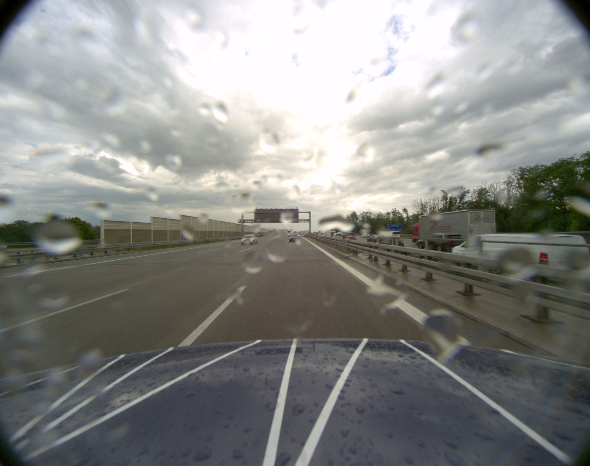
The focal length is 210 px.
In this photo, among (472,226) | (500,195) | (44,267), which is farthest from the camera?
(500,195)

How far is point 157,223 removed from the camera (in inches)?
1301

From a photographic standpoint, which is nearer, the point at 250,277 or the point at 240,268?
the point at 250,277

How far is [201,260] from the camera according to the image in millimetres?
13782

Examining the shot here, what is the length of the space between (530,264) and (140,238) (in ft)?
123

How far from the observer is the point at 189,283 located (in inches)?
284

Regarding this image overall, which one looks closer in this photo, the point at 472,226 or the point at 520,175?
the point at 472,226

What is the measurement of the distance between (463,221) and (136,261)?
2910 centimetres

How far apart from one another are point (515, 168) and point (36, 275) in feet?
299

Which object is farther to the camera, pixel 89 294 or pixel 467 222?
pixel 467 222

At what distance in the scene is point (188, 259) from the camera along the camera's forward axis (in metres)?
14.6

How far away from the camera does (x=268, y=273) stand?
8.69m

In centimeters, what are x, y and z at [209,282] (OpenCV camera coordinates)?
(-305, 166, 730)

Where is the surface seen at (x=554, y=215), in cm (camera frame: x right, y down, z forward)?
(5061, -394, 4066)

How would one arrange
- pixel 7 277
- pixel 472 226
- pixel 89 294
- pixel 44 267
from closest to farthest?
pixel 89 294, pixel 7 277, pixel 44 267, pixel 472 226

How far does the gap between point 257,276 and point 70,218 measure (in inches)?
2744

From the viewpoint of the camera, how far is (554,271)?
7788 millimetres

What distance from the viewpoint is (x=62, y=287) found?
7318 millimetres

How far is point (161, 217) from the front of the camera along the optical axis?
33.7 metres

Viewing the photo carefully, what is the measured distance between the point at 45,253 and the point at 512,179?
89397mm

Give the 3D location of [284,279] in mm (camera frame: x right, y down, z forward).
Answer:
(-408, 1555, 7329)

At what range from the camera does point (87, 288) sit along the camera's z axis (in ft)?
22.7

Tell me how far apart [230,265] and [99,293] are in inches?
215
